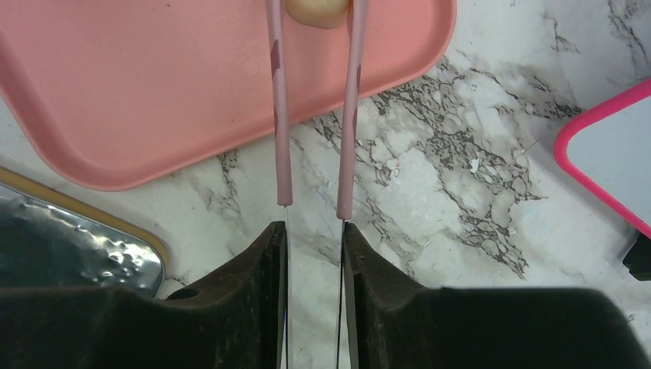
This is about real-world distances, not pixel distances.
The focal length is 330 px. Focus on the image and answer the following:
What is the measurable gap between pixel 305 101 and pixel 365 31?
0.048 meters

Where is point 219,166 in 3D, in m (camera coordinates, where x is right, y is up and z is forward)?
(-0.060, 0.011, 0.185)

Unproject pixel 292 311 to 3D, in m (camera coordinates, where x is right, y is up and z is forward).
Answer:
(-0.022, -0.080, 0.212)

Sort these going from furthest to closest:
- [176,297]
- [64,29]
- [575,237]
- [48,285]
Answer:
[575,237] → [48,285] → [64,29] → [176,297]

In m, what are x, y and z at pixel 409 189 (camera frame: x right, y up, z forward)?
(0.050, -0.002, 0.203)

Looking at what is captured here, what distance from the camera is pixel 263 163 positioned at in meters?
0.188

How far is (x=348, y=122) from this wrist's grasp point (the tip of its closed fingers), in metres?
0.049

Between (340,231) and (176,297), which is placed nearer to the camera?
(176,297)

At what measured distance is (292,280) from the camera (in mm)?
207

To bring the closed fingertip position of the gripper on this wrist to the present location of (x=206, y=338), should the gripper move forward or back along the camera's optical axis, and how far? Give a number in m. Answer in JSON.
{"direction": "back", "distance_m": 0.098}

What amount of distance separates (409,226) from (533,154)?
91 mm

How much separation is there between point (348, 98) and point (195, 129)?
0.085m

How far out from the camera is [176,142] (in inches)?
6.96

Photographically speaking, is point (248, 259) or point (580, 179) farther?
point (580, 179)

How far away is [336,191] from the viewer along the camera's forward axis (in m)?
0.197

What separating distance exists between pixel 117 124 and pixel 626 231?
13.04 inches

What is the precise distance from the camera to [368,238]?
8.16 inches

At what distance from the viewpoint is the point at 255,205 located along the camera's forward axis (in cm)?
19.3

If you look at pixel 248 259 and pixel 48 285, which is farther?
pixel 48 285

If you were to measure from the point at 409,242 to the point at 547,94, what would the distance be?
0.123 metres

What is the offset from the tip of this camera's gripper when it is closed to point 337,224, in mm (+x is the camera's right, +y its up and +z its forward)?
(11, -4, 53)

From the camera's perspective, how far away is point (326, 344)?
0.221 m

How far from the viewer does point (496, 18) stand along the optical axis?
0.186 m

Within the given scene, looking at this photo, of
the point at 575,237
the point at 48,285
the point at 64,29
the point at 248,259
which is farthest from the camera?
the point at 575,237

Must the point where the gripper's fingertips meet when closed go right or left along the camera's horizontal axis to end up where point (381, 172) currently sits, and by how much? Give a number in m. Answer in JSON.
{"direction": "right", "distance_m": 0.038}

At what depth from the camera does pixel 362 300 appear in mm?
64

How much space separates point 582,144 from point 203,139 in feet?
0.659
